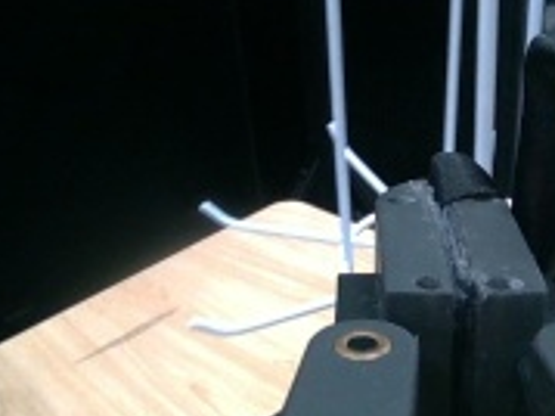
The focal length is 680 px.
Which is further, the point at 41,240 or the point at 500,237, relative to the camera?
the point at 41,240

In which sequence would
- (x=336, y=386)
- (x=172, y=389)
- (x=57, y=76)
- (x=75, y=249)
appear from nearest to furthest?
(x=336, y=386)
(x=172, y=389)
(x=57, y=76)
(x=75, y=249)

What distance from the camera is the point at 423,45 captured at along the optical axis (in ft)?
4.553

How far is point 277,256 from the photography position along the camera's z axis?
645 mm

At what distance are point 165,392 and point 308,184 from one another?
3.981ft

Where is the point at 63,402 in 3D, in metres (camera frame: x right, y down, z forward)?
(-0.148, 0.137, 0.504)

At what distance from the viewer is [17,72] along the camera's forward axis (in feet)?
3.856

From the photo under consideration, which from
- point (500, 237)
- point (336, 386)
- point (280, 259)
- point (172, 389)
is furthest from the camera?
point (280, 259)

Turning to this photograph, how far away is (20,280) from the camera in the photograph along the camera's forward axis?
1288mm

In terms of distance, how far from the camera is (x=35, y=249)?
1293 mm

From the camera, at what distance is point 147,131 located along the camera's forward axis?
1384 mm

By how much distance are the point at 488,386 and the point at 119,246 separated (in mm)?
1380

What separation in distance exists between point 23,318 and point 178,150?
1.413 ft

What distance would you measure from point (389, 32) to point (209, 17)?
0.378m

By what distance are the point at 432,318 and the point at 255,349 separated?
459 mm

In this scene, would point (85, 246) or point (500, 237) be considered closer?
point (500, 237)

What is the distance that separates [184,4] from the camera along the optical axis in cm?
135.4

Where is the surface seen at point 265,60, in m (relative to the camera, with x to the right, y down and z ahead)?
(-0.021, -0.330, 1.530)

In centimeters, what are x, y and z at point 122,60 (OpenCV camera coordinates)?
(-27.8, -27.2, 130.1)

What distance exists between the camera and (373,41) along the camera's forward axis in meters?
1.478

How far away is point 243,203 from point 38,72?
56.3cm

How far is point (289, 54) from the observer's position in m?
1.567

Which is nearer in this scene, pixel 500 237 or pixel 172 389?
pixel 500 237
